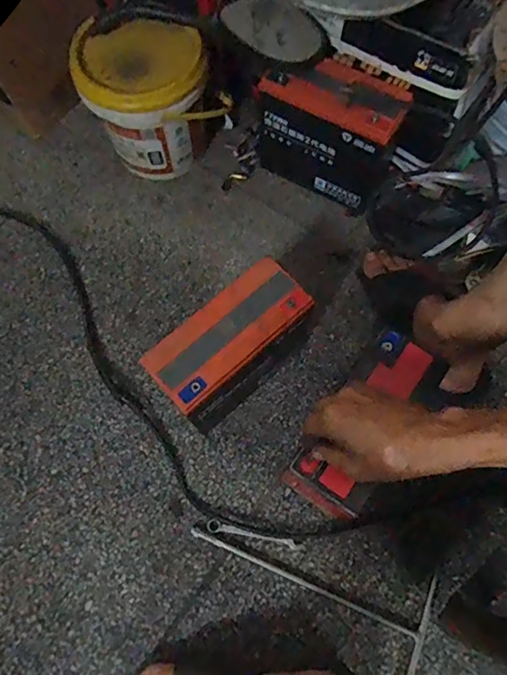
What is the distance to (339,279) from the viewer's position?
0.71 meters

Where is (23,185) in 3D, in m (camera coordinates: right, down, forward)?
(-0.370, -0.244, 0.792)

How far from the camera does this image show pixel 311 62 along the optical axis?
2.052 feet

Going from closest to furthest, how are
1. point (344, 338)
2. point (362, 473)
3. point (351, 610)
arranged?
point (362, 473) → point (351, 610) → point (344, 338)

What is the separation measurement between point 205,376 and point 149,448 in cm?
19.3

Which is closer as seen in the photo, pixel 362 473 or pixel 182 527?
pixel 362 473

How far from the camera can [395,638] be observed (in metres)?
0.57

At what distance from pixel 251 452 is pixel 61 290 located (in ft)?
1.18

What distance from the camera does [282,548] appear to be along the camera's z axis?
0.60 m

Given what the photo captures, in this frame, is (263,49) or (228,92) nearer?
(263,49)

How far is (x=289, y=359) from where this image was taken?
0.68 m

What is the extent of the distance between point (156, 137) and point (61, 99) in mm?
232

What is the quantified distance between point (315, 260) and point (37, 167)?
0.48m

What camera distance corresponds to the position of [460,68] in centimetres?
58.2

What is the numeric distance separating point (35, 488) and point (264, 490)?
11.49 inches

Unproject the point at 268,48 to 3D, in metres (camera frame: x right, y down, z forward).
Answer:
(0.019, -0.366, 0.625)

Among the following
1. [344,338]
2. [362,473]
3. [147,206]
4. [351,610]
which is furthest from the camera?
[147,206]

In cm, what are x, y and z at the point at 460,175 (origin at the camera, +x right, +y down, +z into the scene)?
(30.0, -23.5, 71.1)

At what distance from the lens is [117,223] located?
2.496 feet

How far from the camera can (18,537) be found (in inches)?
23.90

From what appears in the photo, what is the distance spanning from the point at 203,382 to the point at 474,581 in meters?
0.42

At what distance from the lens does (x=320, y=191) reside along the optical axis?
30.02 inches

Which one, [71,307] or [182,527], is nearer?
[182,527]
